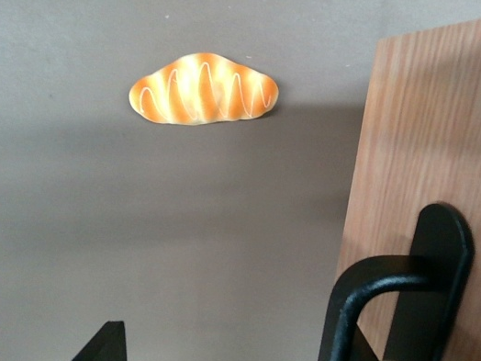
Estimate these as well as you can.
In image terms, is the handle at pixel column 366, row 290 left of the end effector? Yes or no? No
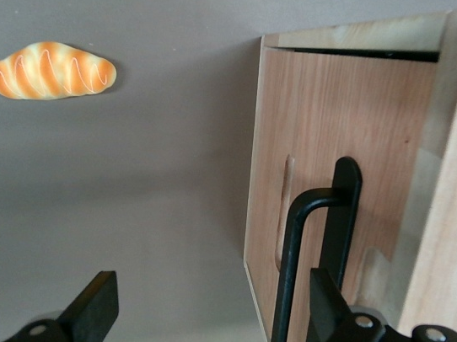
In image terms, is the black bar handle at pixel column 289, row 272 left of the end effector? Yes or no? No
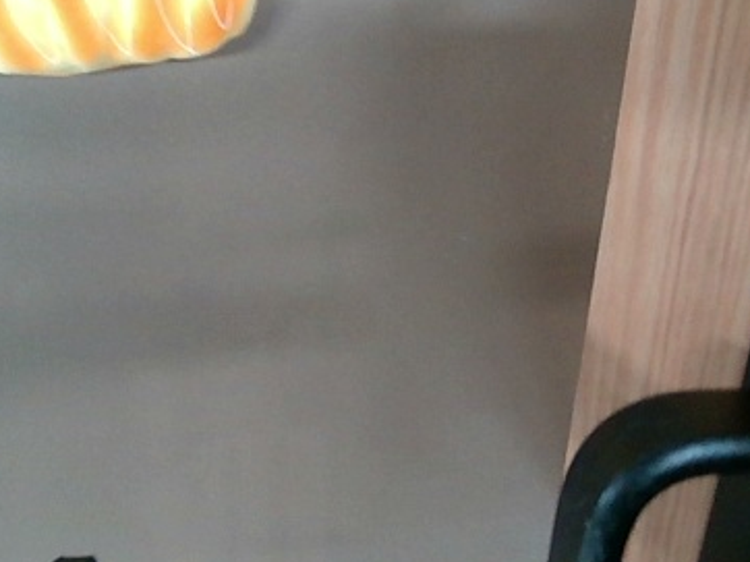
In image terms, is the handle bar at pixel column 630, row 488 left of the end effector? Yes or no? No
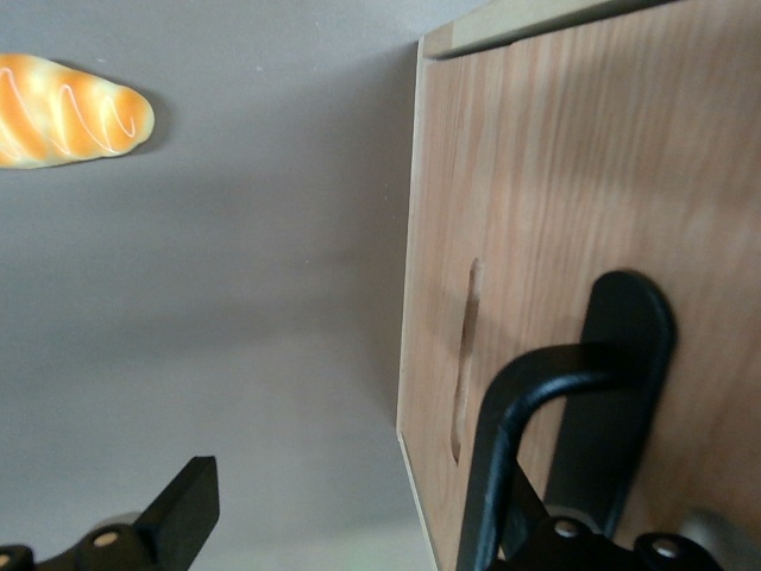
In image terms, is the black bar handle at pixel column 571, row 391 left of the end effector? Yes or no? No
